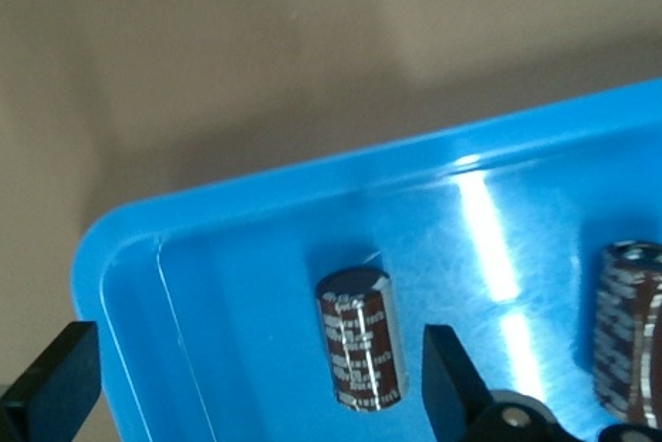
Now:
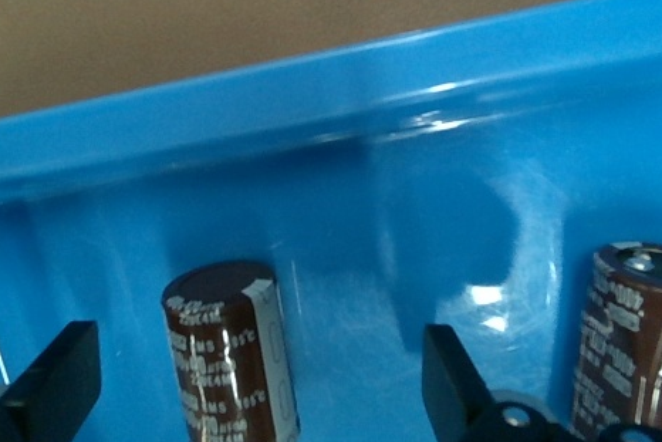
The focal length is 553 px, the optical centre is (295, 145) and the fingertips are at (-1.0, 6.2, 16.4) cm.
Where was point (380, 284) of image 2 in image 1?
[456, 279]
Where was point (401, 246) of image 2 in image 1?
[468, 253]
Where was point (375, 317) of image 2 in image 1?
[454, 301]
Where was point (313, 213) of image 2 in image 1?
[408, 234]
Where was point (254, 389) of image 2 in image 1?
[384, 350]
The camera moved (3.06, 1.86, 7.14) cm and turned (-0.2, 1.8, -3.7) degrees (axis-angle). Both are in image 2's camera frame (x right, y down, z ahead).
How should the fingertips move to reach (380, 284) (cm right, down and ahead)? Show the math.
Same point in image 1: (456, 279)
Lens distortion: small
With the camera's turn undone = (456, 279) rotated by (0.2, -1.8, 3.7) degrees = (428, 285)
Shift in x = 428 − 380 = 48 px
Pixels from centre = 428 − 295 = 133 px
Depth = (focal length × move right − pixels from centre × move ahead) ÷ shift = (553 × 3.06 − 133 × 7.14) ÷ 48 = (1692.18 − 949.62) ÷ 48 = 742.56 ÷ 48 = 15.5 cm
Right of the camera = (x − centre x) × depth ÷ focal length = (380 − 295) × 15.5 ÷ 553 = 2.4 cm
Down from the camera = (y − centre y) × depth ÷ focal length = (284 − 145) × 15.5 ÷ 553 = 3.9 cm
From the fingertips = (right, down, depth) − fingertips = (2.4, 3.9, 15.5) − (-1.0, 6.2, 16.4) = (3.4, -2.3, -0.9) cm
Between the fingers? no
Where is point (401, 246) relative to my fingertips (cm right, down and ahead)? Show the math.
Same point in image 1: (468, 253)
Lens distortion: small
With the camera's turn undone = (468, 253) rotated by (0.2, -1.8, 3.7) degrees = (442, 260)
Shift in x = 442 − 401 = 41 px
Pixels from centre = 442 − 295 = 147 px
Depth = (focal length × move right − pixels from centre × move ahead) ÷ shift = (553 × 3.06 − 147 × 7.14) ÷ 41 = (1692.18 − 1049.58) ÷ 41 = 642.6 ÷ 41 = 15.7 cm
Right of the camera = (x − centre x) × depth ÷ focal length = (401 − 295) × 15.7 ÷ 553 = 3.0 cm
Down from the camera = (y − centre y) × depth ÷ focal length = (246 − 145) × 15.7 ÷ 553 = 2.9 cm
From the fingertips = (right, down, depth) − fingertips = (3.0, 2.9, 15.7) − (-1.0, 6.2, 16.4) = (4.0, -3.3, -0.7) cm
Between the fingers? no
